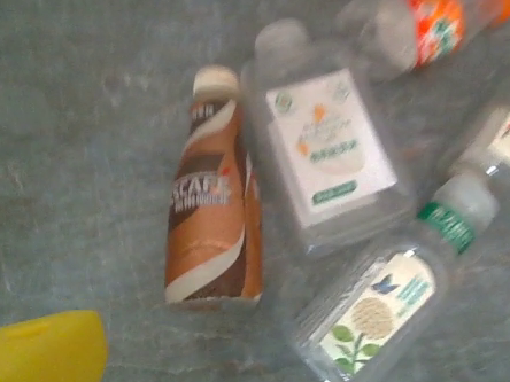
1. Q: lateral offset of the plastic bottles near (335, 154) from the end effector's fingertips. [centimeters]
right by 0.7
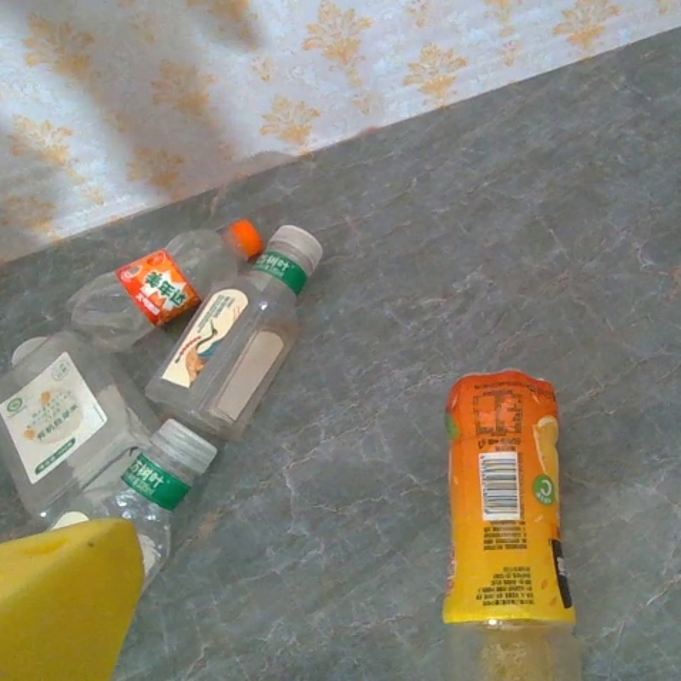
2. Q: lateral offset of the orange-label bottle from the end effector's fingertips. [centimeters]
right by 4.4
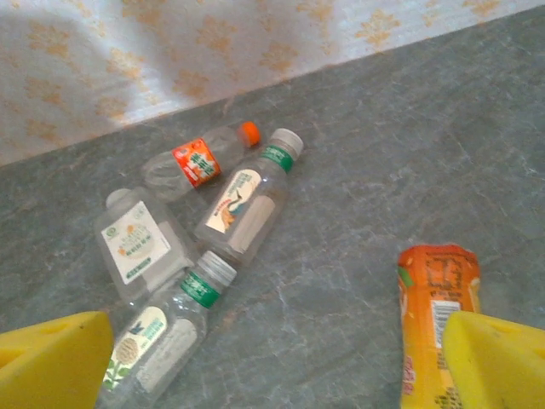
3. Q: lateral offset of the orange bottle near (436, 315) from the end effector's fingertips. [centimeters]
right by 11.9
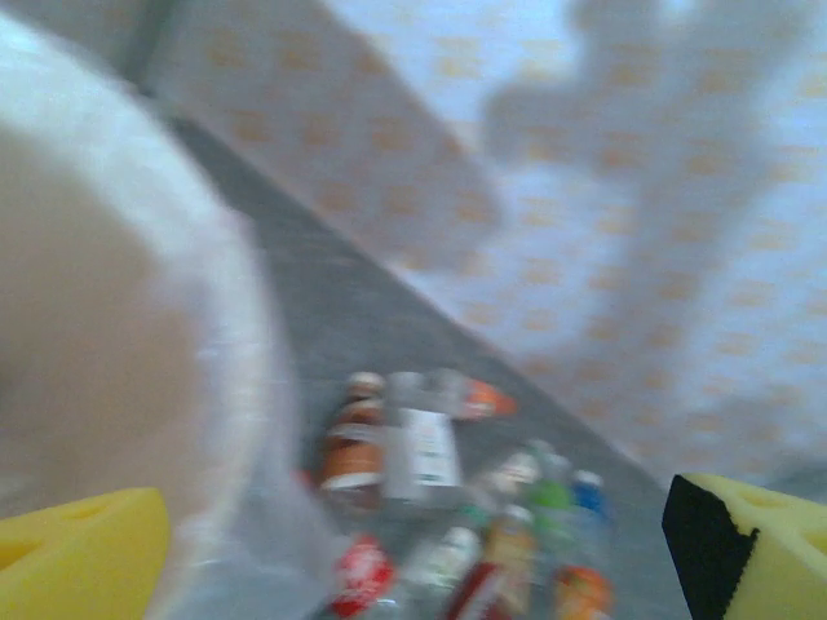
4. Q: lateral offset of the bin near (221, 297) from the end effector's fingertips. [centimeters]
left by 7.7
